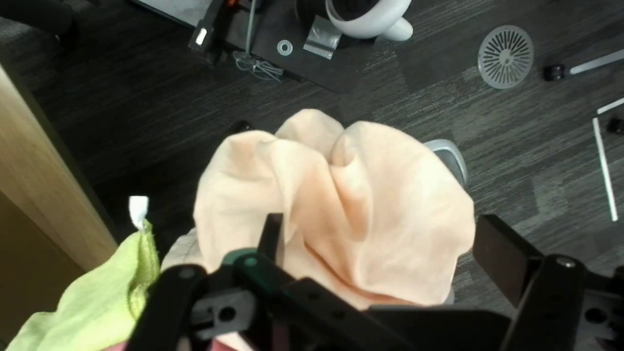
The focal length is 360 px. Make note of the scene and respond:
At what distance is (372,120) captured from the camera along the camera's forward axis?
4.381 feet

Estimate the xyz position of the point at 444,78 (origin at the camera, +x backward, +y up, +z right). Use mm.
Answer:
(-1334, 369, 488)

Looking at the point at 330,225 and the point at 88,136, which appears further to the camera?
the point at 88,136

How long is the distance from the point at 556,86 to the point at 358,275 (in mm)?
1561

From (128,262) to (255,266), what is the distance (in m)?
0.237

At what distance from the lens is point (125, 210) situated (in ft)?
4.201

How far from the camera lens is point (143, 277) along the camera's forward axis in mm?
279

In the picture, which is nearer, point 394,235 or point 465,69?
point 394,235

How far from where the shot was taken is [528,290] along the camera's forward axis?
0.313 feet

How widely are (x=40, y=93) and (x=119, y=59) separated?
277 millimetres

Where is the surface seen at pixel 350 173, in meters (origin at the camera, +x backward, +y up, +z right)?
(-0.204, 0.002, 0.021)

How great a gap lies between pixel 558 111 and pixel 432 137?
1.711 ft

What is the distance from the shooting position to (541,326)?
0.079 metres

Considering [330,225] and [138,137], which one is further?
[138,137]

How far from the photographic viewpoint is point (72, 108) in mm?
1190

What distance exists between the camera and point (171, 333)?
8.3cm

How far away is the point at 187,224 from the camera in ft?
4.344

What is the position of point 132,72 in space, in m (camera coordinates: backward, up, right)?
(-1.192, 0.349, -0.602)

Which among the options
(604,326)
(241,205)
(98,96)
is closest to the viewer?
(604,326)

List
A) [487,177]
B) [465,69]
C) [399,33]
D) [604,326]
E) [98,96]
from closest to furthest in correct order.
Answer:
[604,326] → [399,33] → [98,96] → [465,69] → [487,177]

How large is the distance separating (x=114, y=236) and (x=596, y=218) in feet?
5.954

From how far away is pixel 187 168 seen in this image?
50.49 inches

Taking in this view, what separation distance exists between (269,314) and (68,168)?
0.573 metres
